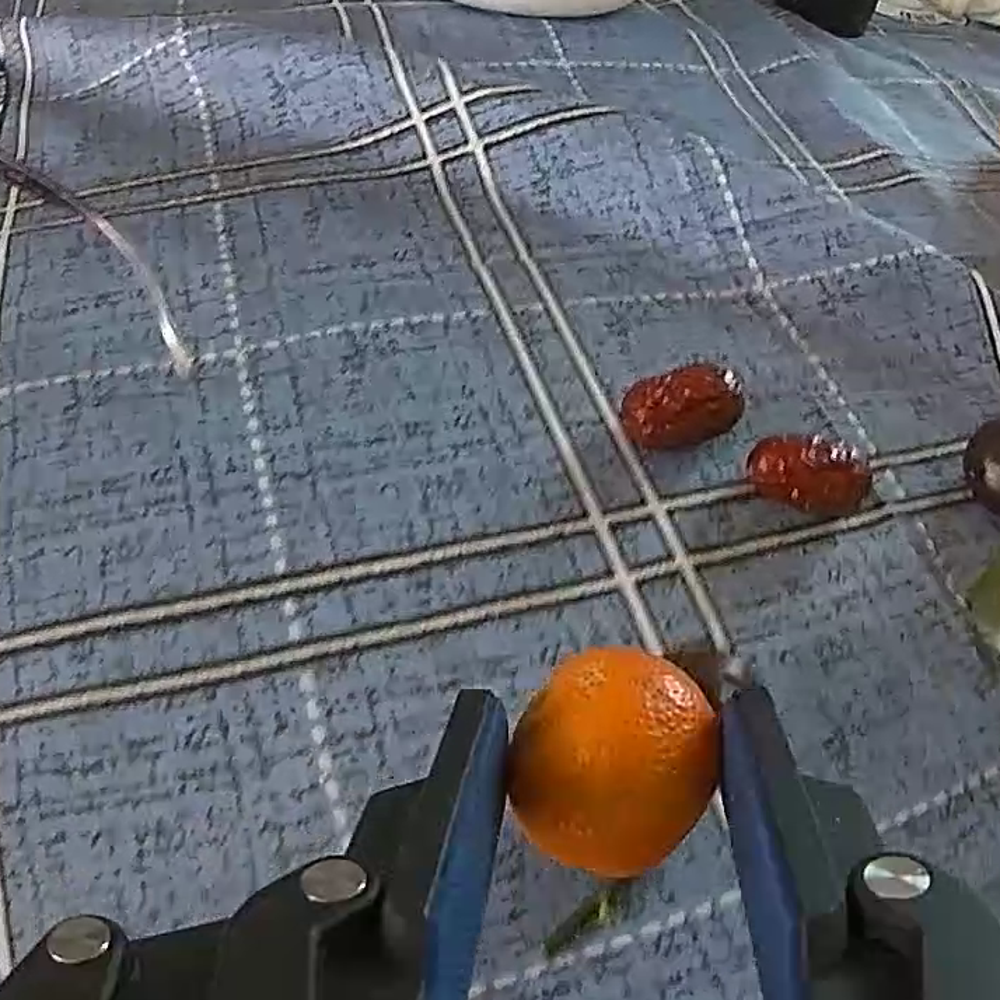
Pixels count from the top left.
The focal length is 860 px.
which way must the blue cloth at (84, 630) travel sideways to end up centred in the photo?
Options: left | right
right
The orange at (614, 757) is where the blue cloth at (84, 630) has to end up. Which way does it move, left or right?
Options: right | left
right
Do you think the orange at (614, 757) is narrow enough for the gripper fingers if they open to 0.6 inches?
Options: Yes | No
No
